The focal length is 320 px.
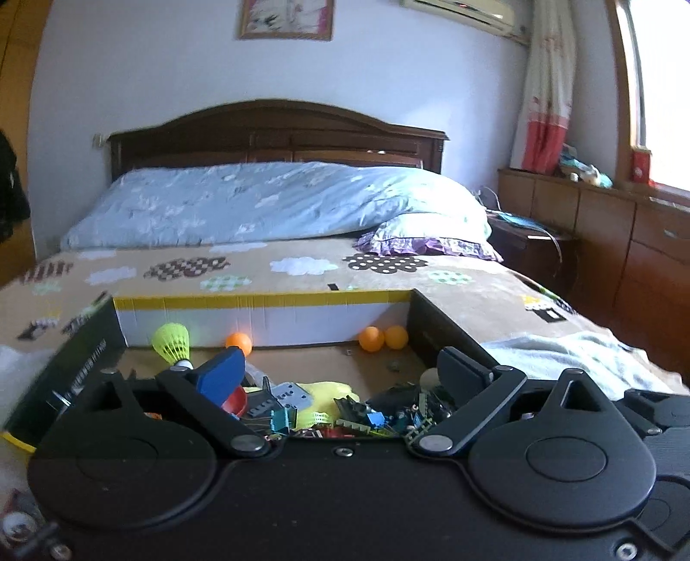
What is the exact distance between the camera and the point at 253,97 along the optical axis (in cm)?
165.7

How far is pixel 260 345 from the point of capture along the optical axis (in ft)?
1.608

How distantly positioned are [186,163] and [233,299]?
1.562 metres

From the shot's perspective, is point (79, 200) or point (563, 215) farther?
point (79, 200)

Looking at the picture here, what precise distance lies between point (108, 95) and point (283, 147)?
1308 millimetres

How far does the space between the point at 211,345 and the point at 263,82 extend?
1722 mm

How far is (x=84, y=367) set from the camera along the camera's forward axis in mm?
303

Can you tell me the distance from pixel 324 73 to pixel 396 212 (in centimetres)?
112.4

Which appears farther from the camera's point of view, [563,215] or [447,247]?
[563,215]

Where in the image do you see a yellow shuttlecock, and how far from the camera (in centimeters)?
(173, 343), 41.0 centimeters

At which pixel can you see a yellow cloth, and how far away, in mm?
(332, 395), 332 mm

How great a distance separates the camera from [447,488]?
44 millimetres

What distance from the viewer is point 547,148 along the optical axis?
1.655m

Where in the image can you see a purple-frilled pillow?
[423,242]

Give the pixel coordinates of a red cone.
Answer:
[235,399]

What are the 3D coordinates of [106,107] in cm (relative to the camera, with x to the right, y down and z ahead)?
(-155.5, -107.7, 146.5)

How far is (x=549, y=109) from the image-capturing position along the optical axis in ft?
5.232

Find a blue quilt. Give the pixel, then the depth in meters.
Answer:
(268, 203), 1.281 meters

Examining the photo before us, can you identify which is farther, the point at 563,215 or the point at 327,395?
the point at 563,215

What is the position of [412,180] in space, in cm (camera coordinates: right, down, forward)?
(29.2, -38.8, 131.5)

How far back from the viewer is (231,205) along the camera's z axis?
50.73 inches

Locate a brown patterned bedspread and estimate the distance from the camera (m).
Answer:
[302,276], 0.831 m

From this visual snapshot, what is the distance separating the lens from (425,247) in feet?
3.497
